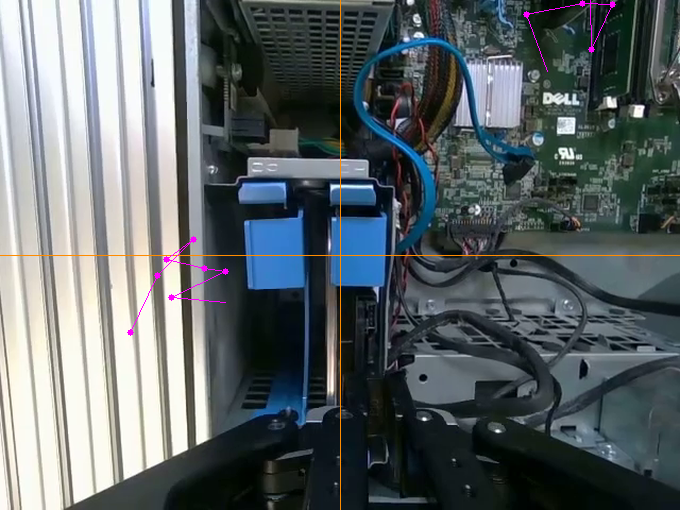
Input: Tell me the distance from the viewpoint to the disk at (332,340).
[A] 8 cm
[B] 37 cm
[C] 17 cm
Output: C
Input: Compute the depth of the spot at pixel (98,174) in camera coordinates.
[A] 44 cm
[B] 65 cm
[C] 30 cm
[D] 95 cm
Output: C
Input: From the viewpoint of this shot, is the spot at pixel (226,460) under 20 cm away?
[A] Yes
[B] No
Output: A
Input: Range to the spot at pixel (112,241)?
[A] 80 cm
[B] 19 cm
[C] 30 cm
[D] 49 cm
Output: C
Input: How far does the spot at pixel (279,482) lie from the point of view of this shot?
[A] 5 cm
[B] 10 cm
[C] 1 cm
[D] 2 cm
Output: B
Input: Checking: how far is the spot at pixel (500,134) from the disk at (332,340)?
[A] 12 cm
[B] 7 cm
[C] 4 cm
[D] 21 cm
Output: D
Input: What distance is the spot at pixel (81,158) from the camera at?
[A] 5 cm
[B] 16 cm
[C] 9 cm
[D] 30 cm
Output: D
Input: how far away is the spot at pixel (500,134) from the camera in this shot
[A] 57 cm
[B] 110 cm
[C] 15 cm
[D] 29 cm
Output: D
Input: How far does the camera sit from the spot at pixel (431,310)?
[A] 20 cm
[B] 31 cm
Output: B
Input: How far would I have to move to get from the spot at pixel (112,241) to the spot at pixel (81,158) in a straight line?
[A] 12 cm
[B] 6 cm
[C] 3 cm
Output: B
